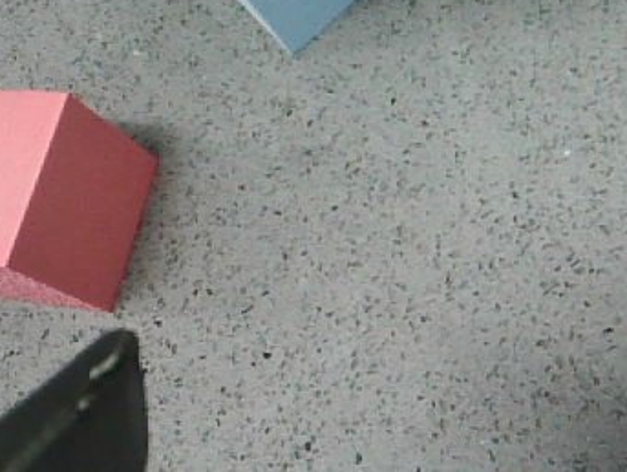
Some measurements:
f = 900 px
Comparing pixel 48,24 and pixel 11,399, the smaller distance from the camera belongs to pixel 11,399.
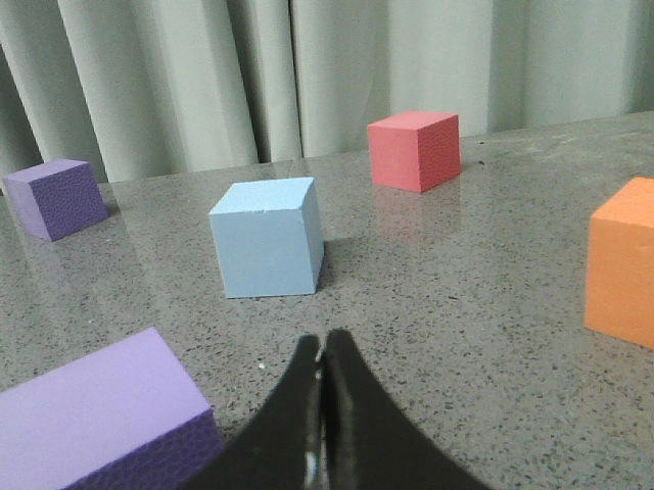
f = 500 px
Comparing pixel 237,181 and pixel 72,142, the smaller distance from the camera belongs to pixel 237,181.
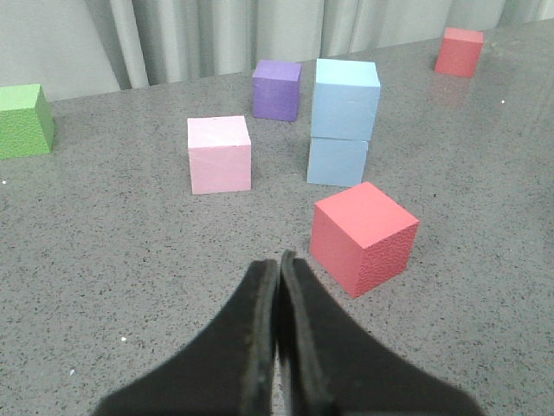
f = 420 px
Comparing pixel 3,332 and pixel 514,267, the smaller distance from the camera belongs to pixel 3,332.
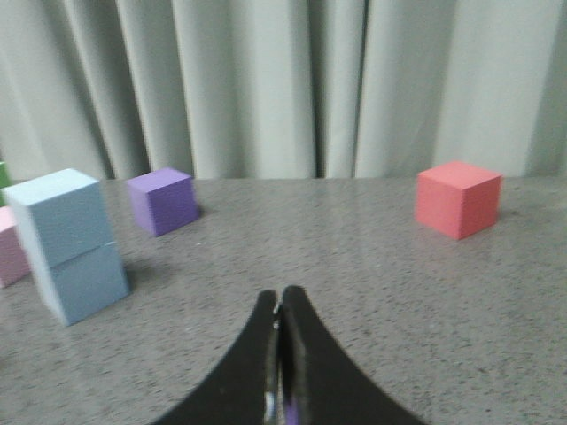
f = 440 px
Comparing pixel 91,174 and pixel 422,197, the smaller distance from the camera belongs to pixel 422,197.
